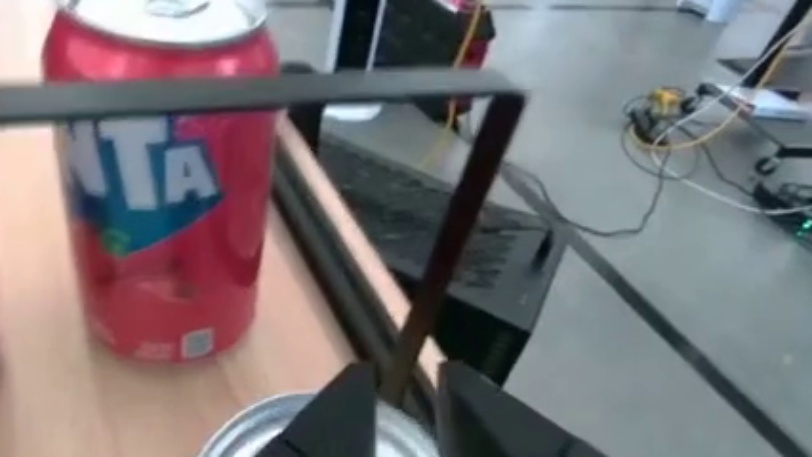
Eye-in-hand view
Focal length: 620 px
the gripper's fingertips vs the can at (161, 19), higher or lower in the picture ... lower
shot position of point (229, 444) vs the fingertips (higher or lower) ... lower
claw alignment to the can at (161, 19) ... 0.06 meters left, 0.06 meters up
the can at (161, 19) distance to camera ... 0.16 meters
